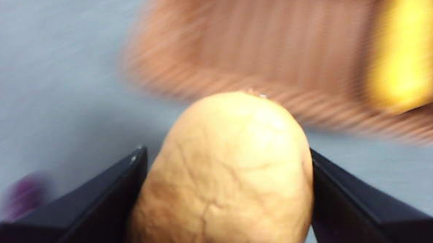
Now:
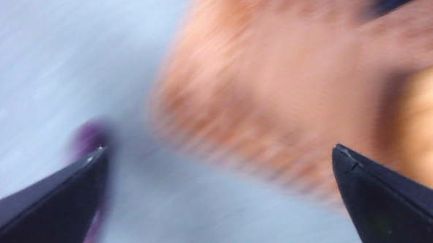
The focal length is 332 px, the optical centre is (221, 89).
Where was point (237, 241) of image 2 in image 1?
out of view
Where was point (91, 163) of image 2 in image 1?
on the gripper
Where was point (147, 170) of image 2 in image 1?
hidden
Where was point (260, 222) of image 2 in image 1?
hidden
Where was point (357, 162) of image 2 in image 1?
on the gripper
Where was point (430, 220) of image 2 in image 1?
on the gripper
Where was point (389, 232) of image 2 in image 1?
on the gripper
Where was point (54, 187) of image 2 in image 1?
on the gripper
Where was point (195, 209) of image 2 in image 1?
hidden
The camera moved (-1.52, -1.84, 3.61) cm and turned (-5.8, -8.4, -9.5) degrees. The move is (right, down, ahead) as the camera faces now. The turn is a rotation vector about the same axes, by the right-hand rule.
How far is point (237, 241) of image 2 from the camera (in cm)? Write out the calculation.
Same point in image 1: out of view, so can't triangulate
Depth by eye ≈ 33.9 cm
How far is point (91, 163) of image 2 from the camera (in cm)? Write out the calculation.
Same point in image 1: it moves with the camera, so can't triangulate
Depth by eye ≈ 11.1 cm
